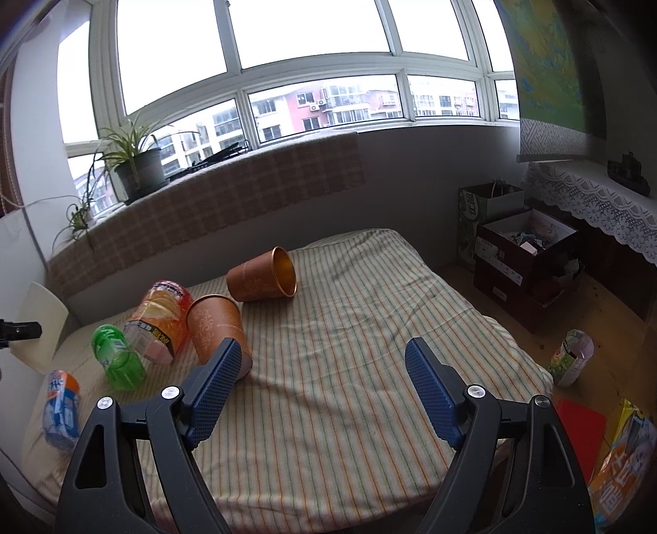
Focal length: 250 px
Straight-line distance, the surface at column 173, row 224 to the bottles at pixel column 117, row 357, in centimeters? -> 33.9
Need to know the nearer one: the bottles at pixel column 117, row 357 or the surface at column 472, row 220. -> bottles at pixel column 117, row 357
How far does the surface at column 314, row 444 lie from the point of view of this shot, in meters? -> 0.171
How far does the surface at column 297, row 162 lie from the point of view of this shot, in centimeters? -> 48.9
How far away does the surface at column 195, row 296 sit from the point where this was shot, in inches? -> 16.1
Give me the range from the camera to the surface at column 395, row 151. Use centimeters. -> 52.7
